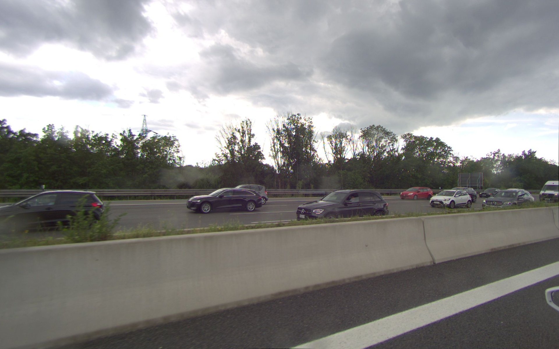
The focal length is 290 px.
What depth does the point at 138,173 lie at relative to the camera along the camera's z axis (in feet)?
182

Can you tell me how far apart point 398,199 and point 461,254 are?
2504cm

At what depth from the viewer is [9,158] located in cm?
4579

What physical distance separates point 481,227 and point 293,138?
7035 cm

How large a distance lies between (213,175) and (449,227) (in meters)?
58.4

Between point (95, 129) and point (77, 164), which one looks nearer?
point (77, 164)

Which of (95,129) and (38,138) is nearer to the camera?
(38,138)

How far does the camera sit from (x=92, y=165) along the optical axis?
57.8 metres

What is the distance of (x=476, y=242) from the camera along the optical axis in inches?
239

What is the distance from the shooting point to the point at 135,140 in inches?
2285

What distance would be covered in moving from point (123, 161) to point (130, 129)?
6.28 meters

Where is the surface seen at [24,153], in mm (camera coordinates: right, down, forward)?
(-39099, -3294, 43622)

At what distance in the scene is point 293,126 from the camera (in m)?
76.7

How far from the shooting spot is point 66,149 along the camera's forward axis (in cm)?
4768

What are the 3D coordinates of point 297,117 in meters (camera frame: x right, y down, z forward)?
(4.07, -15.06, 75.99)

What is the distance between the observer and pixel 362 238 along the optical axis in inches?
180

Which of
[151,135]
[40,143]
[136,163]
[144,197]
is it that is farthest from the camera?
[151,135]

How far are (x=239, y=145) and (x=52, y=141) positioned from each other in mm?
34646

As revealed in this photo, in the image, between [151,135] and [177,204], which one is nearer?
[177,204]

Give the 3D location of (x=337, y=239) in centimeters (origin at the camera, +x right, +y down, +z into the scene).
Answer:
(84, 90, 430)

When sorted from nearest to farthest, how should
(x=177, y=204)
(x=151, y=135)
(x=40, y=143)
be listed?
(x=177, y=204), (x=40, y=143), (x=151, y=135)

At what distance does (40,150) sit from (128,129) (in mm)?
14369

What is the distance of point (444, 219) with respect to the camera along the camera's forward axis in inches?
226
